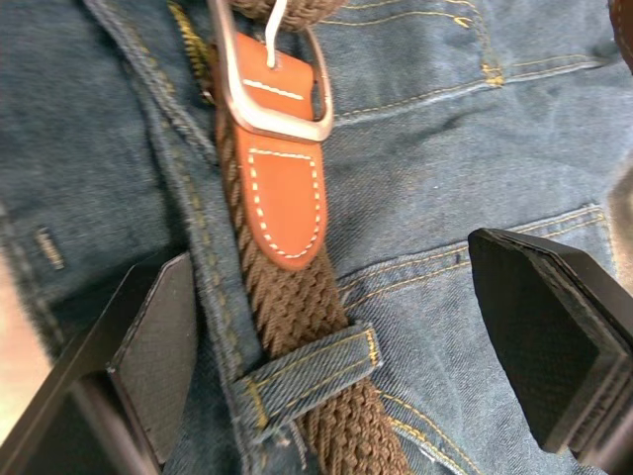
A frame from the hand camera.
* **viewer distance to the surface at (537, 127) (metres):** 0.201
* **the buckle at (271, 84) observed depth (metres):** 0.102
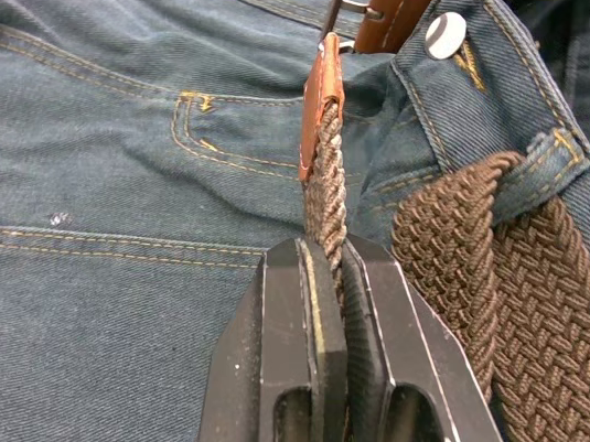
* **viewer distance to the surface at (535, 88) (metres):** 0.112
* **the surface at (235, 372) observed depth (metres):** 0.060
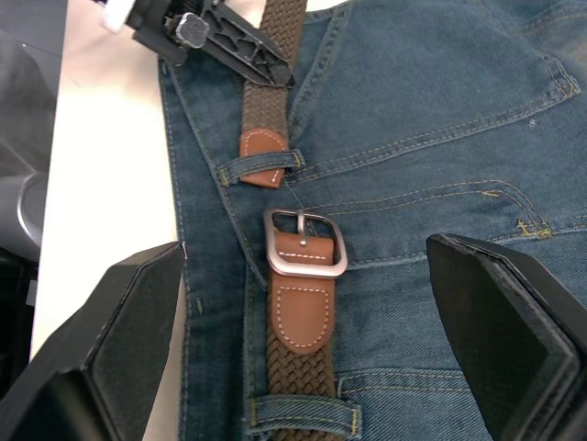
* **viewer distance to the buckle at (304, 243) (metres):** 0.180
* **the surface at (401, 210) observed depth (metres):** 0.211
